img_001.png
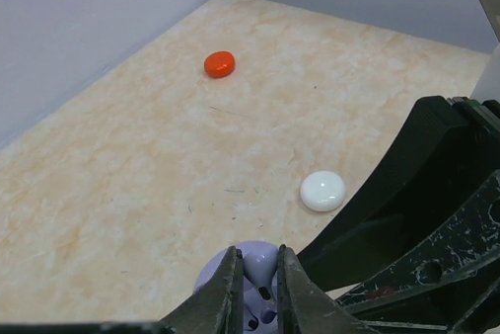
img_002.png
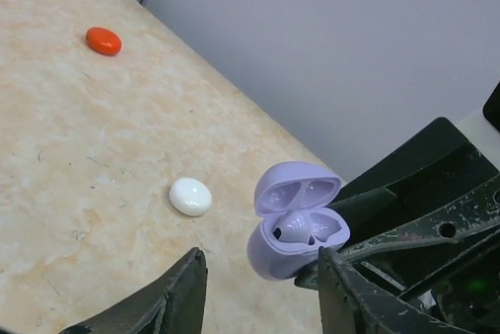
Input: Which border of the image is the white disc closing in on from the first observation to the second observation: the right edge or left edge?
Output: Left edge
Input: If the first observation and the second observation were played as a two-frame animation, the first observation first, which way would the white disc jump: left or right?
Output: Left
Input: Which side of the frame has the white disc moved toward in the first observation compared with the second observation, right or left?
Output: Right
